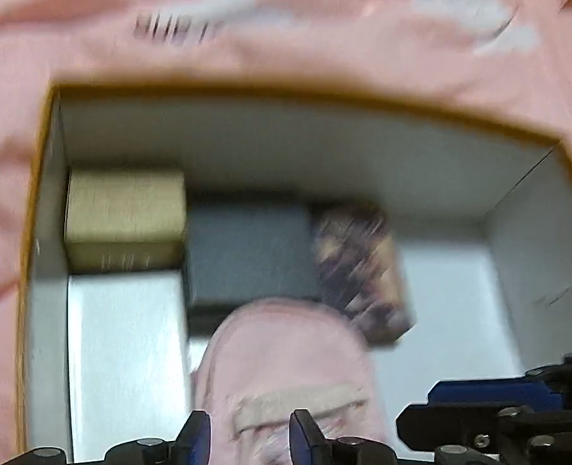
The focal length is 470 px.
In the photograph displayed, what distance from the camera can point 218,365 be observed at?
197mm

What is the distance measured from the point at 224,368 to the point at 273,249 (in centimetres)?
8.2

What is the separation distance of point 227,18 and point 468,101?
0.239 m

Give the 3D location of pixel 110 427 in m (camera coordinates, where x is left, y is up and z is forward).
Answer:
(0.080, -0.087, 0.191)

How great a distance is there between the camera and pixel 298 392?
194mm

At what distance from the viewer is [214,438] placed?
0.580ft

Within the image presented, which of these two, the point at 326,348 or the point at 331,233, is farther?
the point at 331,233

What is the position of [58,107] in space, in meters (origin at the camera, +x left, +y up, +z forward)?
(0.097, 0.058, 0.185)

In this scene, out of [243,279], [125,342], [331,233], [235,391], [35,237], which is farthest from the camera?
[331,233]

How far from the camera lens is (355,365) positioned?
0.706ft

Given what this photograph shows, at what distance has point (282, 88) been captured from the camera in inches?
8.41

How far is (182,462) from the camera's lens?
0.322 feet

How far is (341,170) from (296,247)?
0.179 feet

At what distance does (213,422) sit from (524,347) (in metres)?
0.235

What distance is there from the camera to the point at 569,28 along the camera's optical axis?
2.500ft

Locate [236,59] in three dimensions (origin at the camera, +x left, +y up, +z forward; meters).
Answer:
(0.037, 0.137, 0.353)

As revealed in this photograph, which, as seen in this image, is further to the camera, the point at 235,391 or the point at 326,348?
the point at 326,348

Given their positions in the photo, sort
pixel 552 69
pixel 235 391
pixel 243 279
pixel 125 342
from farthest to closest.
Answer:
pixel 552 69 → pixel 243 279 → pixel 125 342 → pixel 235 391

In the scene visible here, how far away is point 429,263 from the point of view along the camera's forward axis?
32.6 centimetres

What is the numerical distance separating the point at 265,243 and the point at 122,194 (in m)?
0.082

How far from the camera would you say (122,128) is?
0.699 ft

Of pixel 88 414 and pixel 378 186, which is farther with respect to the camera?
pixel 378 186

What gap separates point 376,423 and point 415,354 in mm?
95
